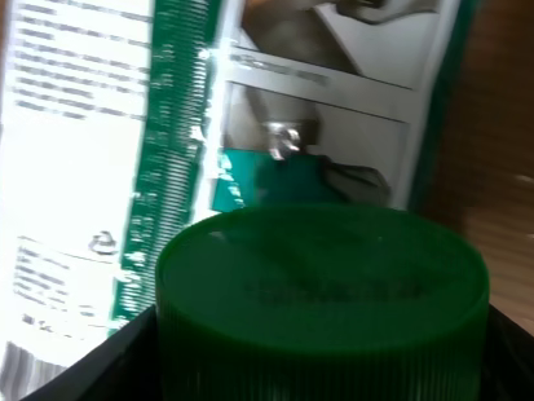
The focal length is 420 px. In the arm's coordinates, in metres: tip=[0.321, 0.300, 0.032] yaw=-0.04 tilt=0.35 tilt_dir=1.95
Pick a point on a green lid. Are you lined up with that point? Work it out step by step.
Green lid: pixel (322, 296)
Where the gripper would land: (330, 283)
Gap right in the picture ~ 0.005 m
Gap up in the picture ~ 0.018 m, after correcting for the viewing angle (in raw pixels, the point is below the landing spot)
Picture right, in the arm's axes = (cos(yaw), sin(yaw)) = (cos(-0.04), sin(-0.04)) = (0.999, -0.040)
Picture up, in the arm's axes = (-sin(yaw), cos(yaw)) = (0.040, 0.999)
Move = gap right * picture right + gap up * picture up = 0.005 * (0.999, -0.040) + 0.018 * (0.040, 0.999) = (0.006, 0.018) m
Target = tip + move = (0.321, 0.300) + (0.006, 0.018) = (0.327, 0.318) m
Length of the move = sqrt(0.006**2 + 0.018**2) = 0.019 m
Lined up (within 0.02 m)? 0.019 < 0.02, so yes
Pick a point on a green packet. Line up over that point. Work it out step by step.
Green packet: pixel (225, 86)
Where the gripper would land: (330, 283)
Gap right in the picture ~ -0.028 m
Gap up in the picture ~ 0.061 m
Picture right, in the arm's axes = (cos(yaw), sin(yaw)) = (cos(-0.04), sin(-0.04)) = (0.999, -0.040)
Picture up, in the arm's axes = (-sin(yaw), cos(yaw)) = (0.040, 0.999)
Move = gap right * picture right + gap up * picture up = -0.028 * (0.999, -0.040) + 0.061 * (0.040, 0.999) = (-0.026, 0.062) m
Target = tip + move = (0.321, 0.300) + (-0.026, 0.062) = (0.295, 0.362) m
Length of the move = sqrt((-0.026)**2 + 0.062**2) = 0.067 m
Lined up before moving (within 0.02 m)? 0.067 >= 0.02, so no
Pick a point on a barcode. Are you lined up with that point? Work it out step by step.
Barcode: pixel (26, 373)
Where the gripper would land: (330, 283)
Gap right in the picture ~ -0.102 m
Gap up in the picture ~ -0.033 m
Picture right, in the arm's axes = (cos(yaw), sin(yaw)) = (cos(-0.04), sin(-0.04)) = (0.999, -0.040)
Picture up, in the arm's axes = (-sin(yaw), cos(yaw)) = (0.040, 0.999)
Move = gap right * picture right + gap up * picture up = -0.102 * (0.999, -0.040) + (-0.033) * (0.040, 0.999) = (-0.103, -0.029) m
Target = tip + move = (0.321, 0.300) + (-0.103, -0.029) = (0.218, 0.271) m
Length of the move = sqrt((-0.103)**2 + (-0.029)**2) = 0.107 m
Lined up (within 0.02 m)? 0.107 >= 0.02, so no
